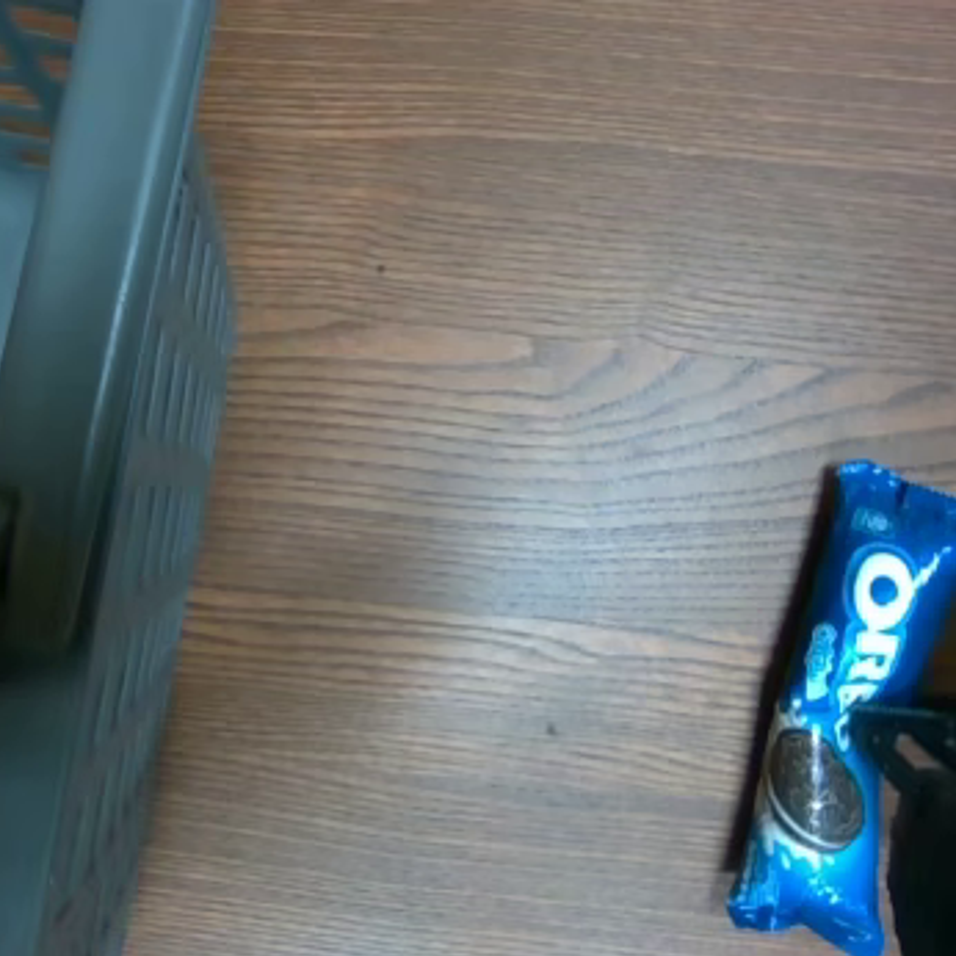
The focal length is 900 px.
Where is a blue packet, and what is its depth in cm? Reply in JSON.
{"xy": [910, 534], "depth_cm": 36.2}
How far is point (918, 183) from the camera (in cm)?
40.3
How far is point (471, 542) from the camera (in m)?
0.395
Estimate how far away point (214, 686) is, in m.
0.391
